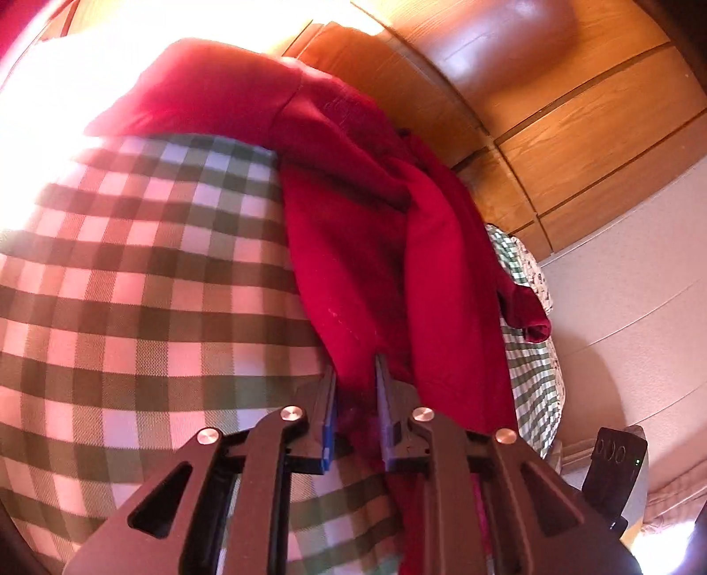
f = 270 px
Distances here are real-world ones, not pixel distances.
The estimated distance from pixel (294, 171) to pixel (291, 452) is 17.2 cm.
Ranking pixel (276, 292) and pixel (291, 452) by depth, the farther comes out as pixel (276, 292).
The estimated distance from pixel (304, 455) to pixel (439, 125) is 39.1 cm.
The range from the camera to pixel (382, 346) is 13.0 cm.
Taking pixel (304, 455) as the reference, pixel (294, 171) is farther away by 11.0 cm.
